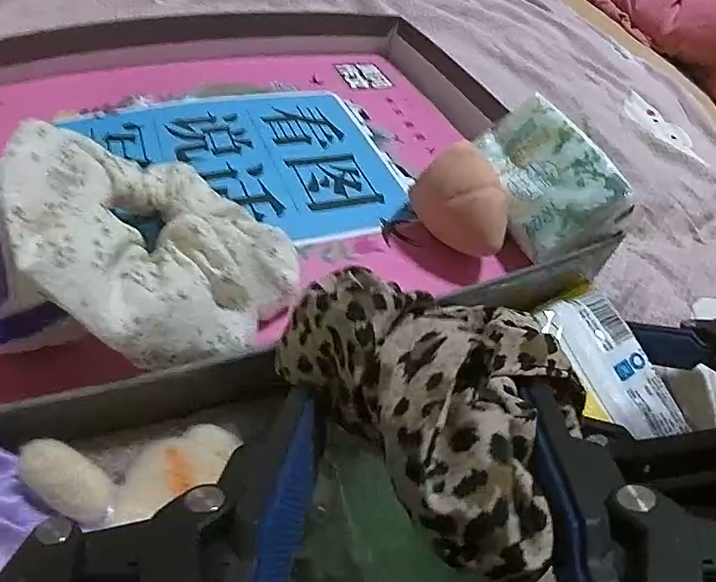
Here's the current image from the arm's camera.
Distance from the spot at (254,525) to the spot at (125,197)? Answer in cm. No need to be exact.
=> 12 centimetres.
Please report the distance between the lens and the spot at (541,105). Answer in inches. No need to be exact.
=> 9 inches.
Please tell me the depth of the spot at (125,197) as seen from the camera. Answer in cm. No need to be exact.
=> 16 centimetres.
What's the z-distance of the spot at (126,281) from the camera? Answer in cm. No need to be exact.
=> 12 centimetres.
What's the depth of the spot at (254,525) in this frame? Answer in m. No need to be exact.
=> 0.08 metres.
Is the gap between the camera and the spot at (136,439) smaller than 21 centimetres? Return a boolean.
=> True
